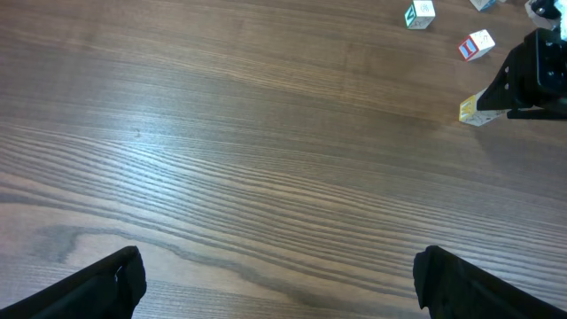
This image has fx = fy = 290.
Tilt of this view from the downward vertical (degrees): 16°
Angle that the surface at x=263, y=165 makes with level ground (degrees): 0°
